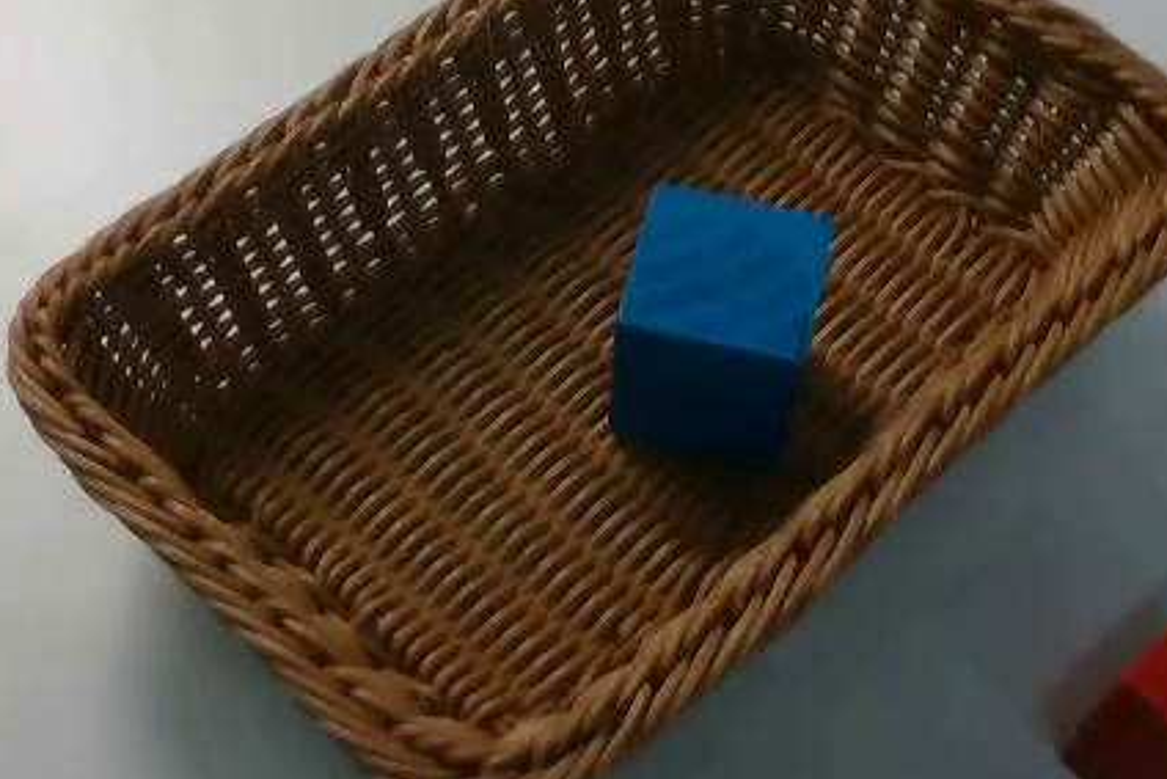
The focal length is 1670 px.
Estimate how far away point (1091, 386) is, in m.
0.49
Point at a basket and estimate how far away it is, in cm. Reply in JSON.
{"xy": [323, 367], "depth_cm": 48.3}
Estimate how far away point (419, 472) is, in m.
0.47
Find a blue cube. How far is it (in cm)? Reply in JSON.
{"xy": [727, 276], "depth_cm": 43.3}
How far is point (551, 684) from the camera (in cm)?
43.1
